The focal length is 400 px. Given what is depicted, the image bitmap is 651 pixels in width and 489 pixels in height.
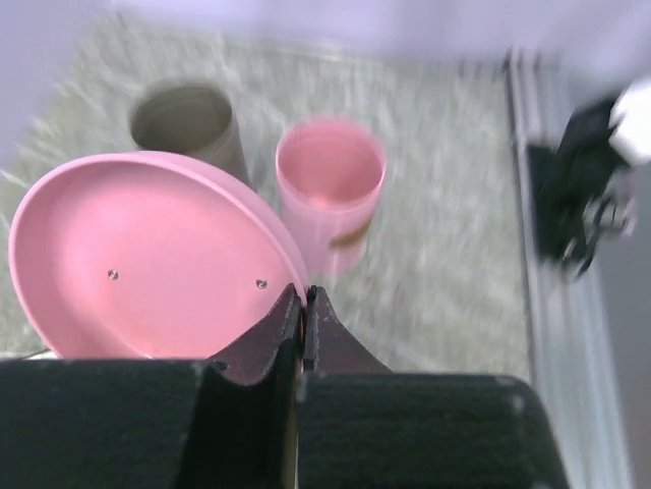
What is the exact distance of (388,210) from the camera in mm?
543

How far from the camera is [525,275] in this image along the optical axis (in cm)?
51.0

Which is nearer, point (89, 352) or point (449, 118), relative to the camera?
point (89, 352)

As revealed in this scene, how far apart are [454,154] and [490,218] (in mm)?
115

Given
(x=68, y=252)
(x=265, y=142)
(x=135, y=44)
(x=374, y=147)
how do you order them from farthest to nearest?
(x=135, y=44) → (x=265, y=142) → (x=374, y=147) → (x=68, y=252)

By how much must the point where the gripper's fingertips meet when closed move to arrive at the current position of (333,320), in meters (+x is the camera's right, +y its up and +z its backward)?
(0.008, -0.002, 0.042)

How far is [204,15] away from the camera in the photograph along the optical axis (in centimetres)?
69.3

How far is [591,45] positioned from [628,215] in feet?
0.997

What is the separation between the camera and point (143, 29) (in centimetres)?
68.4

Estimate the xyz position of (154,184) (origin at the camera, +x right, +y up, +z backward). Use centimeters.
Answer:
(-6.0, 2.2, -14.1)

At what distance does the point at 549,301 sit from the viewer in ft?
1.623

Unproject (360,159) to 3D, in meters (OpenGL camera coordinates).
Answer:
(0.039, 0.093, -0.425)

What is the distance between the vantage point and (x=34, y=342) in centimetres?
44.4

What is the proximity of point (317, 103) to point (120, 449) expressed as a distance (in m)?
0.641

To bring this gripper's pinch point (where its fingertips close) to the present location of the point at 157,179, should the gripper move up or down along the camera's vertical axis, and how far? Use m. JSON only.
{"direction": "up", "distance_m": 0.041}

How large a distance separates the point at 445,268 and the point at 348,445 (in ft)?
1.649

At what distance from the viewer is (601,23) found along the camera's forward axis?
24.37 inches

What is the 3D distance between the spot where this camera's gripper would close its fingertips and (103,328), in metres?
0.093

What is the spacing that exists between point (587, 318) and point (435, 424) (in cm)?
56.0

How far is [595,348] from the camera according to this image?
1.543 feet

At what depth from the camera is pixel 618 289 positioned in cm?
50.6

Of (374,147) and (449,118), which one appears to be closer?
(374,147)

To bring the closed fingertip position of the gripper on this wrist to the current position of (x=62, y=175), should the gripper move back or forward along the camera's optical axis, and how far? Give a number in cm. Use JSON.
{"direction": "back", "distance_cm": 1.9}

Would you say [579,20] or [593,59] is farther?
[593,59]

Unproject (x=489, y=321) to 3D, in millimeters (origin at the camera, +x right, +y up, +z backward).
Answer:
(201, -90, -481)

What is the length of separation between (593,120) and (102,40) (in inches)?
29.29

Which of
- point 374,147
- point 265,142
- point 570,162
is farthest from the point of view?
point 265,142
